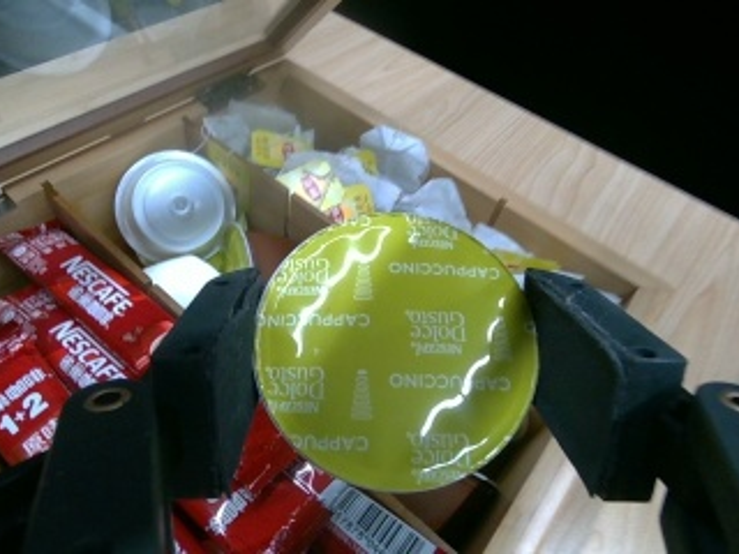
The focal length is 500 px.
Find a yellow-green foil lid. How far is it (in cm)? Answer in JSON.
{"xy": [398, 354], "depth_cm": 8.1}
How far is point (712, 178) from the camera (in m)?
0.452
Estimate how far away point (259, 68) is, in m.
0.262
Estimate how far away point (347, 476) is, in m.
0.078
